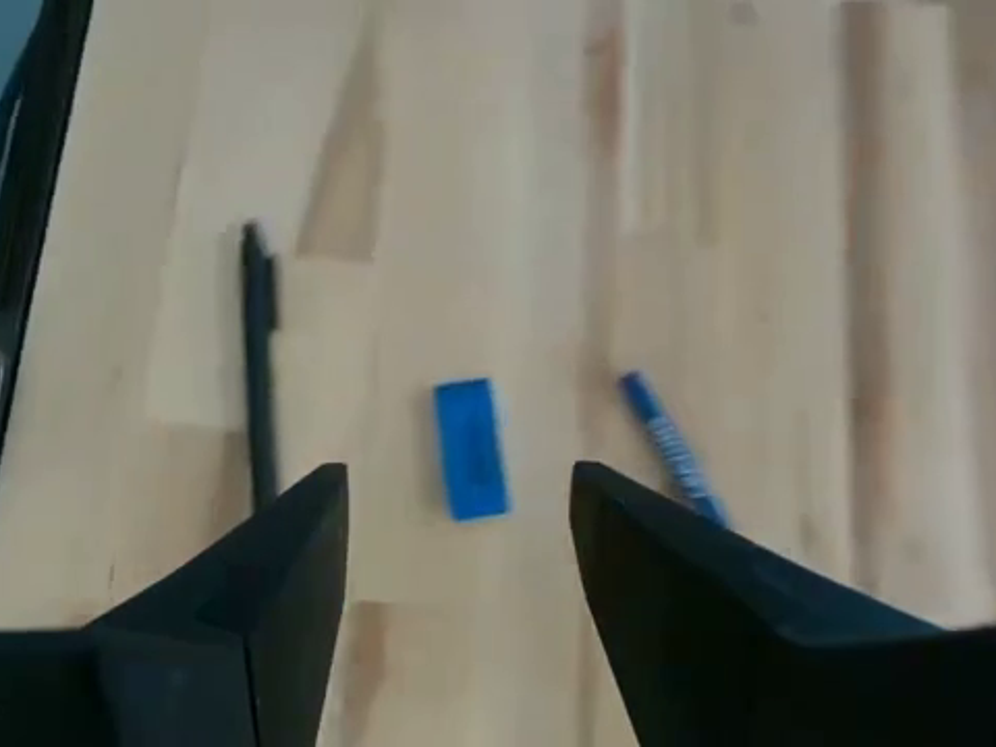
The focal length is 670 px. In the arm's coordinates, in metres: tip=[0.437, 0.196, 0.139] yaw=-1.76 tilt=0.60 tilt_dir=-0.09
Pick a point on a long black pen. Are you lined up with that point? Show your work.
Long black pen: pixel (256, 260)
Where the gripper would land if lowered vertically: (461, 515)
Offset right in the image ≈ -0.077 m
Offset up in the image ≈ 0.096 m
Image right, in the arm's axes = (cos(yaw), sin(yaw)) = (cos(-1.76), sin(-1.76)) = (-0.188, -0.982)
Image up, in the arm's axes = (-sin(yaw), cos(yaw)) = (0.982, -0.188)
Move = offset right * image right + offset up * image up = -0.077 * (-0.188, -0.982) + 0.096 * (0.982, -0.188) = (0.109, 0.058) m
Target = tip + move = (0.437, 0.196) + (0.109, 0.058) = (0.546, 0.254) m
Distance to move = sqrt(0.109^2 + 0.058^2) = 0.123 m
Lined up (within 0.02 m)? 0.123 >= 0.02, so no
